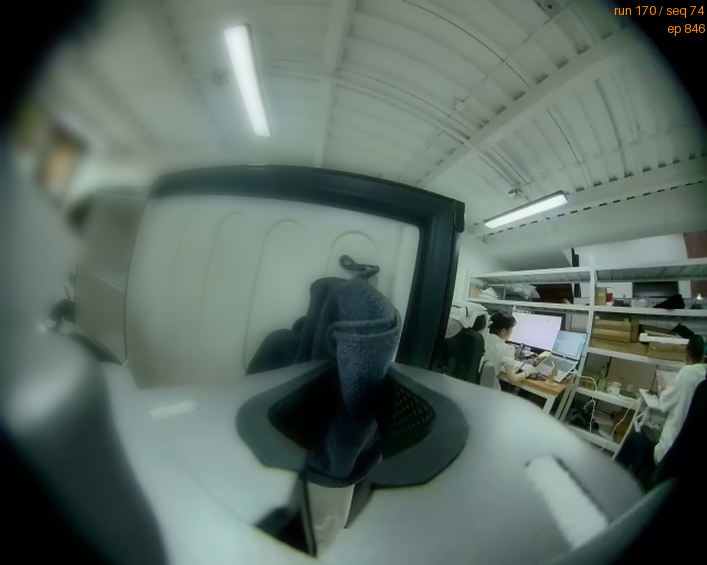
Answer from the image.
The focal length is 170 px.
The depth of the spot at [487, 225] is one hundred ninety-eight centimetres.
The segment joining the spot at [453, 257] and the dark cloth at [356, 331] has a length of ten centimetres.
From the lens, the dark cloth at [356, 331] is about nine centimetres away.
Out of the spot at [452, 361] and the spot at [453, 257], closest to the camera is the spot at [453, 257].
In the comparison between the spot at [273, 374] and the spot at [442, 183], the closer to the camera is the spot at [273, 374].
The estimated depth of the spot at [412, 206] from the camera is twelve centimetres.
